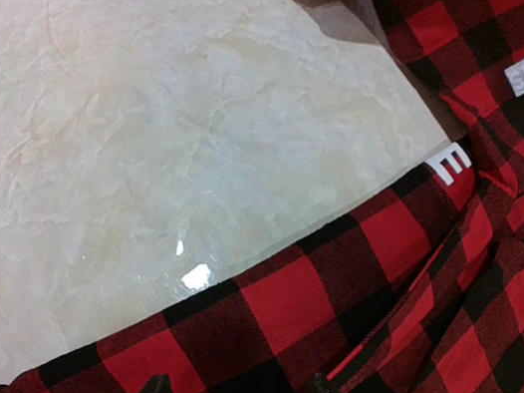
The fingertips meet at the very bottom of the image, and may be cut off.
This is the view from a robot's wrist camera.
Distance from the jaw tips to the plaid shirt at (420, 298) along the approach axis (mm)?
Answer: That'd be 63 mm.
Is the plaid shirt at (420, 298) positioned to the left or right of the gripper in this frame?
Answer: My answer: right.
